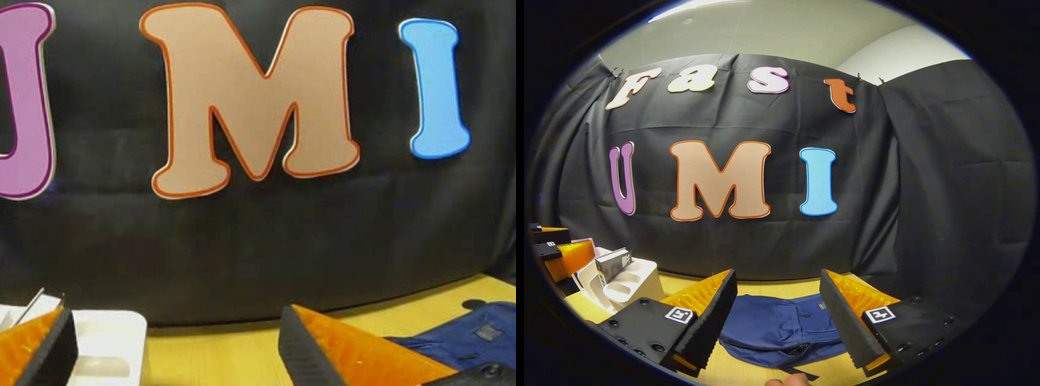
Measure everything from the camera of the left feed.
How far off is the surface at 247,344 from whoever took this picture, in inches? The camera is 26.1 in from the surface at 247,344.
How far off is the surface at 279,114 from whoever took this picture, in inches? The camera is 22.6 in from the surface at 279,114.
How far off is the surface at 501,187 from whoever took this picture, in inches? The camera is 29.0 in from the surface at 501,187.
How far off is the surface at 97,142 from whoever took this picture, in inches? The camera is 20.5 in from the surface at 97,142.
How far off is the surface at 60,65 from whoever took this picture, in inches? The camera is 19.0 in from the surface at 60,65.
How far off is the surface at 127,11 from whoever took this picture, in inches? The camera is 19.2 in from the surface at 127,11.
